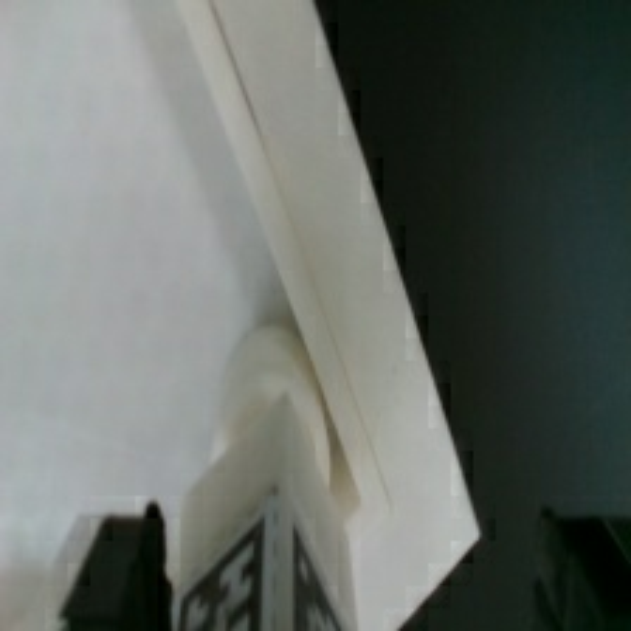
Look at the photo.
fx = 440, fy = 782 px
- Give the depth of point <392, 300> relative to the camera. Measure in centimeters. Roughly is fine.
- approx. 12 cm
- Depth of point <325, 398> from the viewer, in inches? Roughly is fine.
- approx. 5 in
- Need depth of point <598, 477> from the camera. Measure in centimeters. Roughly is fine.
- approx. 17 cm
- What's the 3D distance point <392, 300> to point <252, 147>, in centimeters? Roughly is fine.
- approx. 4 cm
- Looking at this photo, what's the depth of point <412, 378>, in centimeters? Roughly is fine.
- approx. 12 cm
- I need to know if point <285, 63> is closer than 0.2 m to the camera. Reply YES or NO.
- YES
